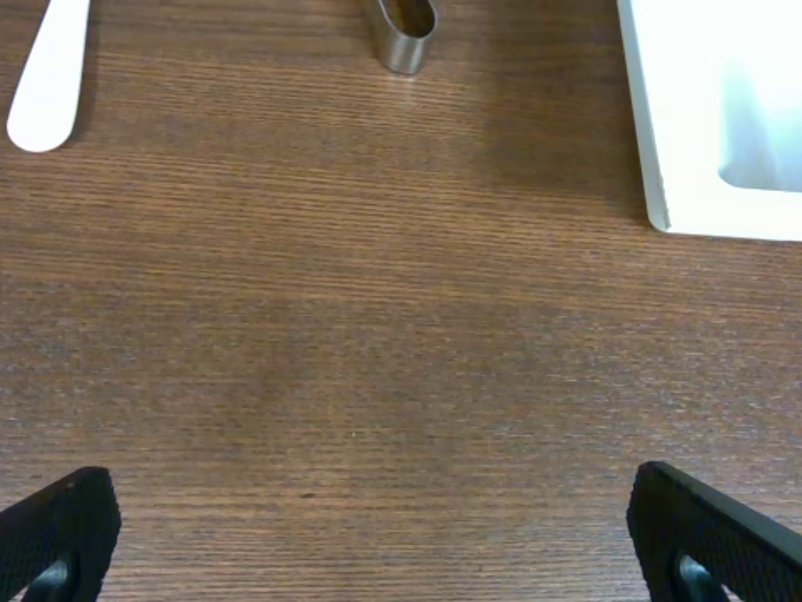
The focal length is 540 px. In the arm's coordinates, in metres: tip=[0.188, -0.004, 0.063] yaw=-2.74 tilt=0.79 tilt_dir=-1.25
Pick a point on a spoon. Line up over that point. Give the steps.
Spoon: at (50, 81)
Going straight down, the gripper lands at: (353, 491)
Error right in the picture: about -0.116 m
Error up in the picture: about 0.142 m
Picture right, in the arm's axes = (cos(yaw), sin(yaw)) = (cos(-2.74), sin(-2.74)) = (-0.920, -0.391)
Picture up, in the arm's axes = (-sin(yaw), cos(yaw)) = (0.391, -0.920)
Move = error right * picture right + error up * picture up = -0.116 * (-0.920, -0.391) + 0.142 * (0.391, -0.920) = (0.162, -0.085) m
Target = tip + move = (0.188, -0.004) + (0.162, -0.085) = (0.350, -0.089) m
Distance to move = sqrt(0.162^2 + (-0.085)^2) = 0.183 m
Already lined up (within 0.02 m)? 0.183 >= 0.02, so no
